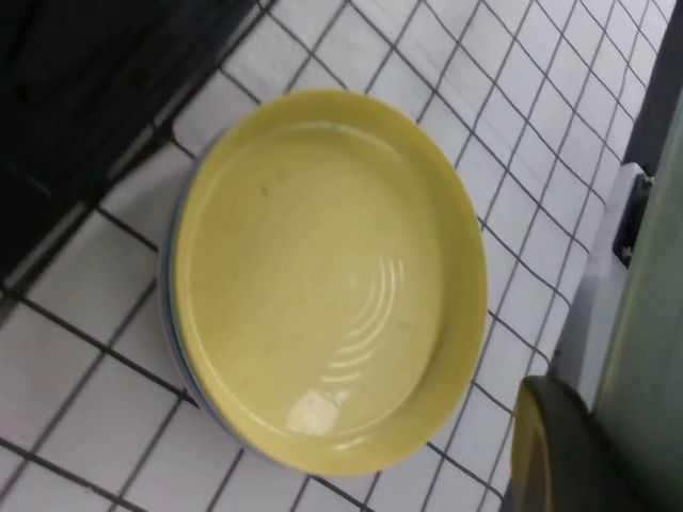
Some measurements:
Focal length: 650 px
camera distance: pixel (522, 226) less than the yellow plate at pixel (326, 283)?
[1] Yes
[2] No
2
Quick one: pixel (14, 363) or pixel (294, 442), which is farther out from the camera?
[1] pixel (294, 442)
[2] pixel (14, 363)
1
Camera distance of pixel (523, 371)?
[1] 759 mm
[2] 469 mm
2
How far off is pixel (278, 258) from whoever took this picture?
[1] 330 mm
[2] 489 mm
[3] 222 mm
1
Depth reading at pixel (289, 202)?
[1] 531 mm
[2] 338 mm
2
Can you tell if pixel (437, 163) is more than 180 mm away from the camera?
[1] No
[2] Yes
2
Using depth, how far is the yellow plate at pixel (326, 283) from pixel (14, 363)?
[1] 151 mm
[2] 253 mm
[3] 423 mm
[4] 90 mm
1
